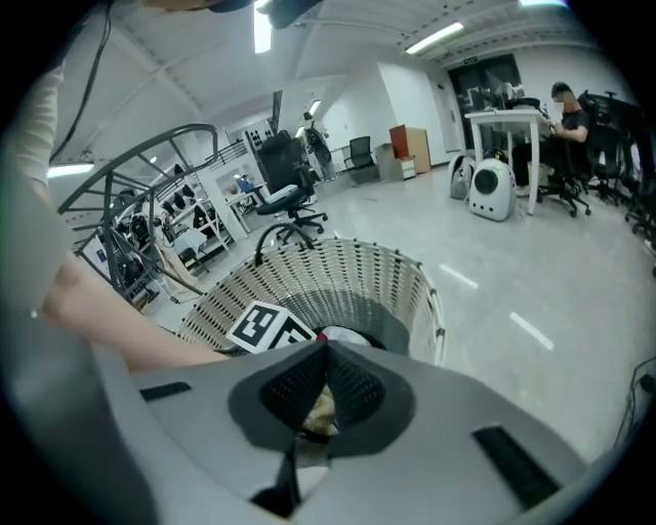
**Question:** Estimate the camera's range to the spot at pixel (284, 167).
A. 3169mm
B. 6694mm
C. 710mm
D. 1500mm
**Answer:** D. 1500mm

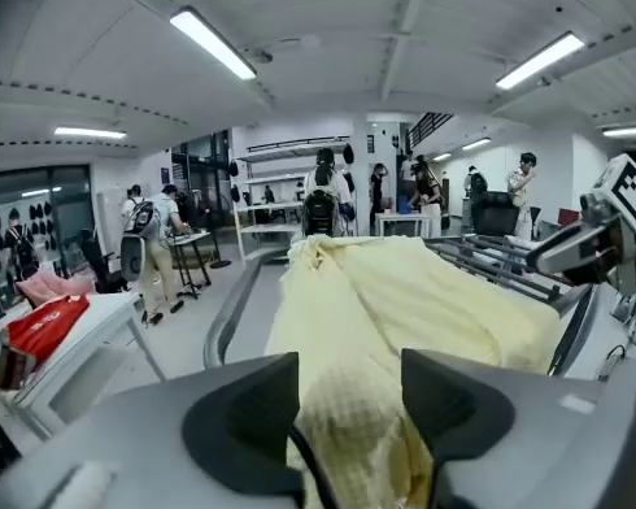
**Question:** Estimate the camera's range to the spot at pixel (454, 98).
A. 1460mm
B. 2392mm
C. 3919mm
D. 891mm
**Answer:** B. 2392mm

